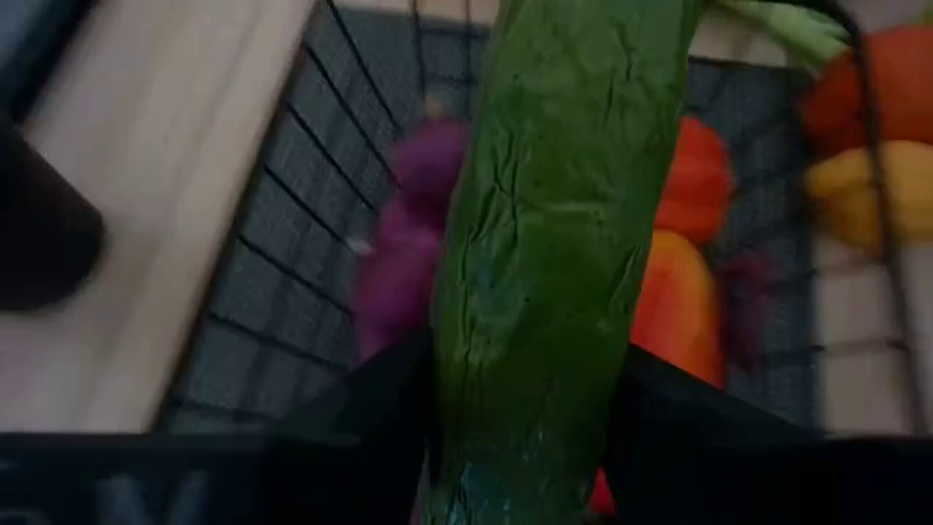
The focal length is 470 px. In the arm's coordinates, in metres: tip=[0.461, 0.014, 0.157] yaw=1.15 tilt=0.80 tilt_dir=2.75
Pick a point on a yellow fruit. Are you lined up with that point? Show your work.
Yellow fruit: at (840, 188)
Where the gripper would land, going straight down: (513, 349)
Gap right in the picture ≈ 0.193 m
Gap up in the picture ≈ 0.122 m
Picture right, in the arm's axes = (cos(yaw), sin(yaw)) = (cos(1.15), sin(1.15)) = (0.408, 0.913)
Picture up, in the arm's axes = (-sin(yaw), cos(yaw)) = (-0.913, 0.408)
Move = gap right × picture right + gap up × picture up = 0.193 × (0.408, 0.913) + 0.122 × (-0.913, 0.408) = (-0.033, 0.226) m
Target = tip + move = (0.461, 0.014) + (-0.033, 0.226) = (0.428, 0.240) m
Distance to move = √((-0.033)² + 0.226²) = 0.228 m
Lined up (within 0.02 m)? 0.228 ≥ 0.02, so no
